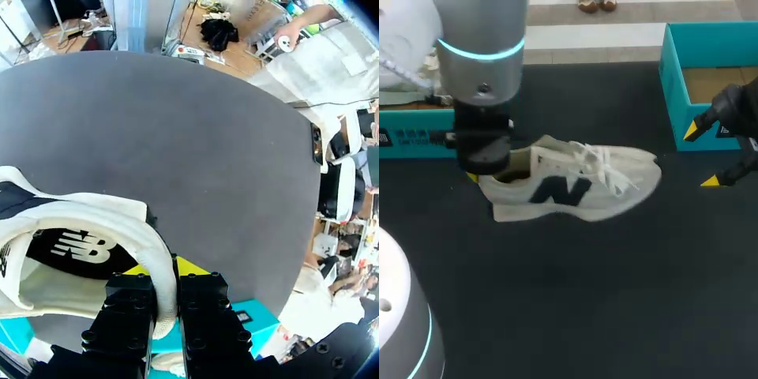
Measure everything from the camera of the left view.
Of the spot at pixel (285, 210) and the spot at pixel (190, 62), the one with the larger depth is the spot at pixel (285, 210).
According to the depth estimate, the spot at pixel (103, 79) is two hundred eighty-eight millimetres from the camera.
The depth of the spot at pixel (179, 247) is three hundred fifty-three millimetres.
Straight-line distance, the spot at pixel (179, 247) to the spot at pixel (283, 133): four hundred thirty-seven millimetres.
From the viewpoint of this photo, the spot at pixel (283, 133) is four hundred thirty-three millimetres away.
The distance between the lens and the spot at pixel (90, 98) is two hundred eighty-three millimetres.
